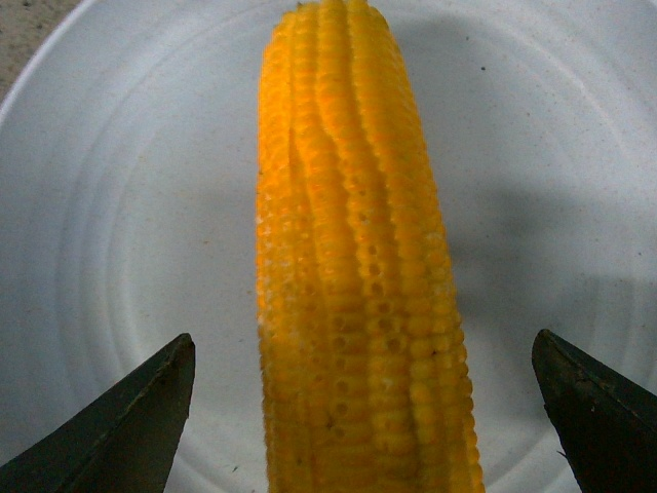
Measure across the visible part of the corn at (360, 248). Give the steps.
Physical size: about 4.2 cm
Endpoints: (256, 255), (447, 243)
Apparent size = sqrt((447 - 256)^2 + (255 - 243)^2) = 191 px
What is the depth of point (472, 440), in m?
0.081
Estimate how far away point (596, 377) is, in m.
0.081
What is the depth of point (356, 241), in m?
0.080
